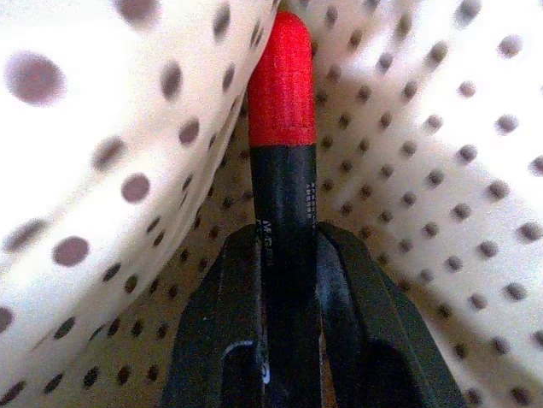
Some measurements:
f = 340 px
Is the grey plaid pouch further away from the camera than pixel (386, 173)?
not in frame

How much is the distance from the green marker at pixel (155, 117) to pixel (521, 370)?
not visible

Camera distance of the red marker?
8.3 centimetres

